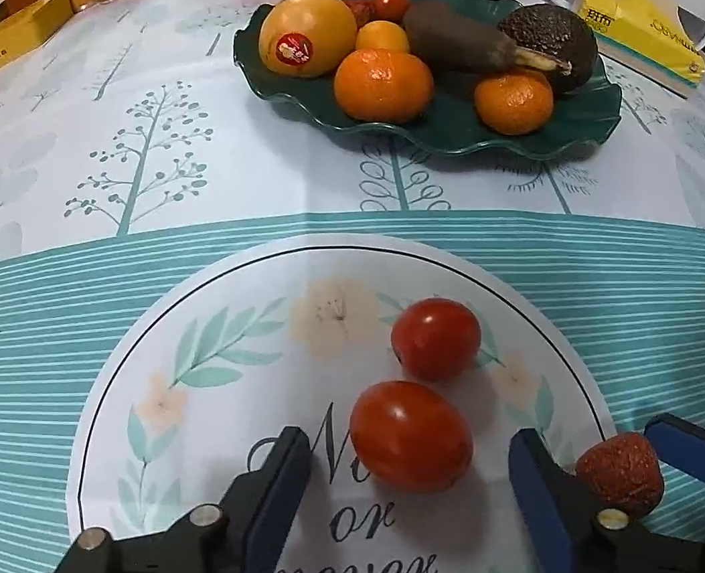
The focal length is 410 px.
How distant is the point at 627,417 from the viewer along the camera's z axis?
0.412ft

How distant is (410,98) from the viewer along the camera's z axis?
16.8 cm

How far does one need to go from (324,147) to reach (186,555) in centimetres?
17.5

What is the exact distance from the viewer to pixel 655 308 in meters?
0.151

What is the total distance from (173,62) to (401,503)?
30.2cm

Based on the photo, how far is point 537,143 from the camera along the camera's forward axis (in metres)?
0.175

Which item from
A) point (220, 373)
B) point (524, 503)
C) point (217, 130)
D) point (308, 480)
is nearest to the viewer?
point (524, 503)

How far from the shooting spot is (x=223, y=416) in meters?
0.127

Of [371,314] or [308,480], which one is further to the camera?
[371,314]

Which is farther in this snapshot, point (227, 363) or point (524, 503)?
point (227, 363)

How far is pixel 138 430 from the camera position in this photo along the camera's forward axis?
123 millimetres

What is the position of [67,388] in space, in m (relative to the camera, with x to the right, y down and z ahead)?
(-0.113, 0.035, 0.129)

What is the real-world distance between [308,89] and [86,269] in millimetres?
142

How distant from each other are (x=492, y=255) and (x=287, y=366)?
0.092 m

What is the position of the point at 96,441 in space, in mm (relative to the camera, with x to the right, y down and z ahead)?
(-94, 51, 120)

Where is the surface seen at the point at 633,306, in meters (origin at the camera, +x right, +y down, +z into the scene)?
(0.122, 0.006, 0.150)

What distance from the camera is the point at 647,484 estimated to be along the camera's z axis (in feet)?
0.288

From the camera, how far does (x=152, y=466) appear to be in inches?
4.59

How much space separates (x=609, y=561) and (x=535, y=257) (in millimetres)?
130

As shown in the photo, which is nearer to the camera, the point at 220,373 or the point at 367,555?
the point at 367,555

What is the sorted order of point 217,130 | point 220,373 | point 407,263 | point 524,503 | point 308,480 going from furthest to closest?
1. point 217,130
2. point 407,263
3. point 220,373
4. point 308,480
5. point 524,503

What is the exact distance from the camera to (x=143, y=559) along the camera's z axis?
0.205 ft

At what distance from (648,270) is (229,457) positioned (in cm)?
19.8
